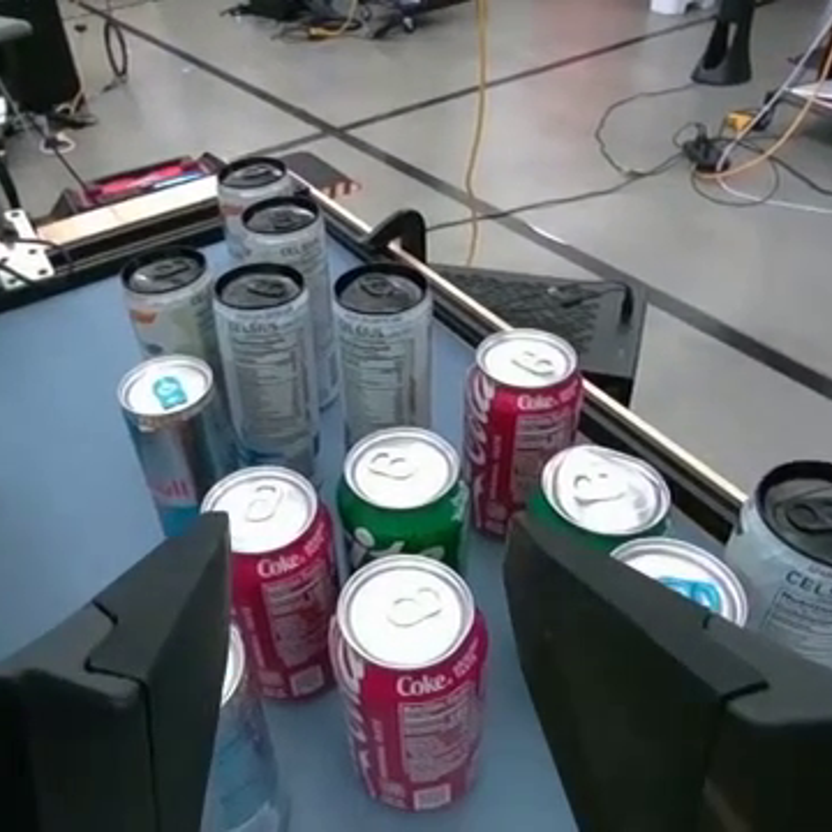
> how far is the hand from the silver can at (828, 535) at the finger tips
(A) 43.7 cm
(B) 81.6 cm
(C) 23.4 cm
C
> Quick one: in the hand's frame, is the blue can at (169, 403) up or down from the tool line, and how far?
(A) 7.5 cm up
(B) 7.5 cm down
B
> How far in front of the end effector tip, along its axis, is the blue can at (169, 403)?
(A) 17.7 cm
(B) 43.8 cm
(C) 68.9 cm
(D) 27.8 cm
D
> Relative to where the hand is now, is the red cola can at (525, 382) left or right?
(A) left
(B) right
B
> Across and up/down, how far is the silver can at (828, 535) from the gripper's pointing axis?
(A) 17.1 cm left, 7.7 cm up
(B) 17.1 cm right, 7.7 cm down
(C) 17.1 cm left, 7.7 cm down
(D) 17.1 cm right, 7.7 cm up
B
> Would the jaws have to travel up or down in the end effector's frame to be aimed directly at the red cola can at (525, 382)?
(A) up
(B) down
B
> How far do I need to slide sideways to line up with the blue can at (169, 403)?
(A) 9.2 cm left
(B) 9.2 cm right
A
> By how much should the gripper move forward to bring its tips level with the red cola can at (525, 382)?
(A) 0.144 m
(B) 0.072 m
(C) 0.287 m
C
